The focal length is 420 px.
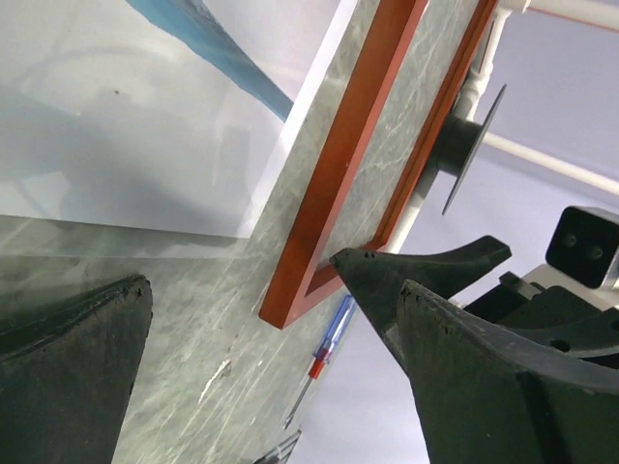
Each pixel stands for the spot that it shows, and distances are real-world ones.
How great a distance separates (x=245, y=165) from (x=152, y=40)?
0.074 meters

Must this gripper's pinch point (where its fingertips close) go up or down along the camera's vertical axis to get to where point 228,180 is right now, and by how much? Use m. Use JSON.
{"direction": "up", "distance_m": 0.039}

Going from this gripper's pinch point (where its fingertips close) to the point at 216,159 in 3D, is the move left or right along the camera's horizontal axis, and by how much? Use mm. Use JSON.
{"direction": "left", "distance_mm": 21}

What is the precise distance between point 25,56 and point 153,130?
41 mm

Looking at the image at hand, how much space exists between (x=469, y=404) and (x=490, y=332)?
17 mm

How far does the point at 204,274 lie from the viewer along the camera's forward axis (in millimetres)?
186

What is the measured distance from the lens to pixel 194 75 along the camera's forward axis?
0.402 ft

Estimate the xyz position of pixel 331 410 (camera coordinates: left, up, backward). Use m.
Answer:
(-0.043, -0.361, -0.844)

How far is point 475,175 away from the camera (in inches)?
36.92

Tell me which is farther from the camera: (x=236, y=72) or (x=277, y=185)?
(x=277, y=185)

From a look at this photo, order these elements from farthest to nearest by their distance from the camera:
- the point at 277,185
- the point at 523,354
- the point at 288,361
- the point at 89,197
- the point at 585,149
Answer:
1. the point at 585,149
2. the point at 288,361
3. the point at 277,185
4. the point at 89,197
5. the point at 523,354

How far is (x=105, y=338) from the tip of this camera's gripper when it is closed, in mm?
58

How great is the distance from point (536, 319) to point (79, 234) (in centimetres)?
22.1

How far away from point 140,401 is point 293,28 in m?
0.172

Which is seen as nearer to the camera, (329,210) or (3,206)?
(3,206)

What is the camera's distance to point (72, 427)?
3.62 inches

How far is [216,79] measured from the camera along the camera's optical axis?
13.2 cm

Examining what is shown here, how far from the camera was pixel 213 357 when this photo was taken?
0.787 feet

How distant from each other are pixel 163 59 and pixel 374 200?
375mm

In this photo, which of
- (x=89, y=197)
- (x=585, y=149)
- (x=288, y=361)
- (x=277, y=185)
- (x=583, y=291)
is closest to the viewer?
(x=89, y=197)

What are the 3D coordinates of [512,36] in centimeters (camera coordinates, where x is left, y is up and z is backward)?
(-31.3, 30.3, -65.7)

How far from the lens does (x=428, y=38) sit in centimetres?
36.3

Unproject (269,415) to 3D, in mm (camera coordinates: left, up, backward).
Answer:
(47, -210, -474)

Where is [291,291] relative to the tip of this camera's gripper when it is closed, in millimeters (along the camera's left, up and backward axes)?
(-1, -20, -119)

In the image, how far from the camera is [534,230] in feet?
2.918

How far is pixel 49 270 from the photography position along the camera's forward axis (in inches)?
4.22

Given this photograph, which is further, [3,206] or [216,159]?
[216,159]
